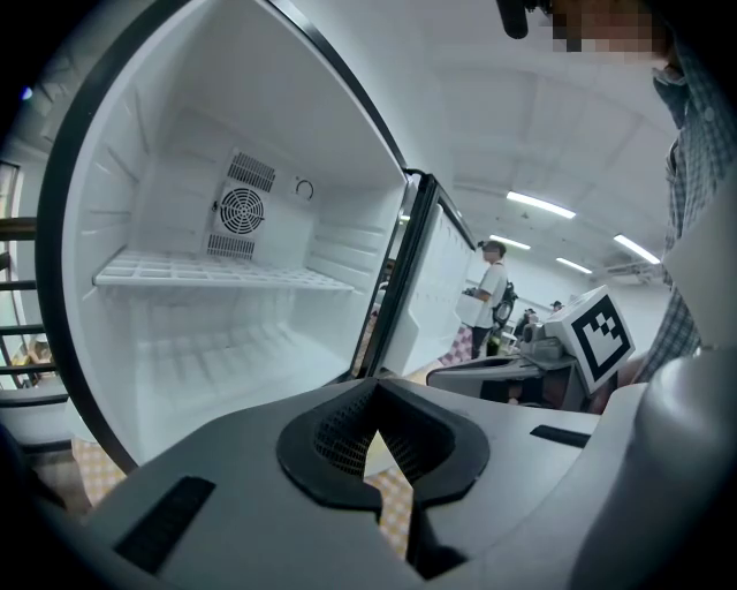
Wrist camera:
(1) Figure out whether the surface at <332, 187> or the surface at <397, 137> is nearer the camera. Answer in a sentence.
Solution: Of the surface at <397, 137> and the surface at <332, 187>, nearest the camera position is the surface at <332, 187>.
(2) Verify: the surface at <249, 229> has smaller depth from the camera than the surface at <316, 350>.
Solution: Yes.
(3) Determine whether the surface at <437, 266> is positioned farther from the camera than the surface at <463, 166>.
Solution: No.
